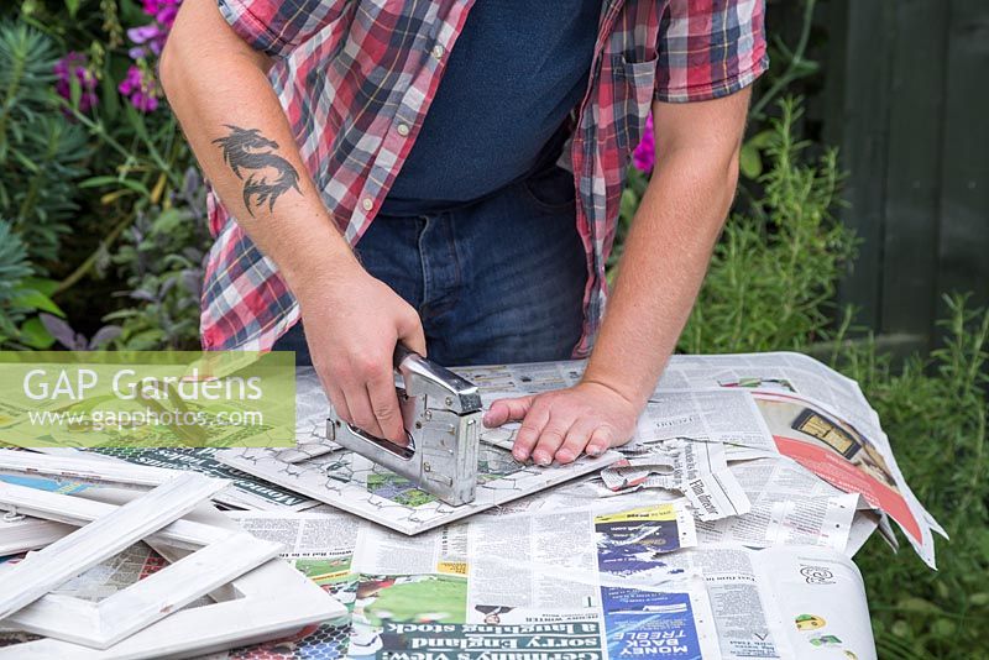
<question>Please determine how far apart the blue jeans near x=485, y=273 and the metal staple gun near x=425, y=430 are.</question>
<answer>0.48 m</answer>
<question>Distance of the blue jeans near x=485, y=273 from the lens?</question>
<answer>2.05 m</answer>
<question>From this vantage point, how far off is the metal staple gun near x=425, y=430?</question>
<answer>1.60 m</answer>
